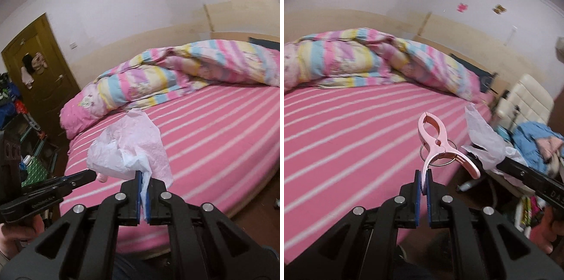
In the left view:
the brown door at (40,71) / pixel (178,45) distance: 2.05 meters
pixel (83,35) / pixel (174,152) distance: 1.84 meters
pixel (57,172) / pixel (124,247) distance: 1.56 meters
